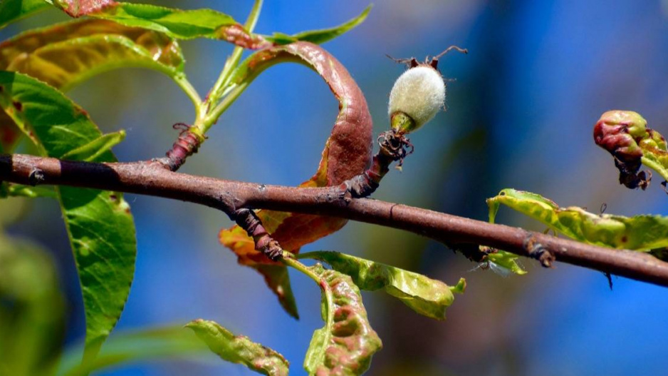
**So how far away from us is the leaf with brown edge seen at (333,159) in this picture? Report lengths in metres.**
That's 0.196 m.

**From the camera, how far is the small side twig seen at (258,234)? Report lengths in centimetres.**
Maybe 18.7 cm.

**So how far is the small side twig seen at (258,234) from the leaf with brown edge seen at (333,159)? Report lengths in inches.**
approx 0.8 in

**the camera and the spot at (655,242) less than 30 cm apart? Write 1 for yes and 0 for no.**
1

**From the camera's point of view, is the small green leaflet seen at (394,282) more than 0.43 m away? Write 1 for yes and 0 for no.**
0

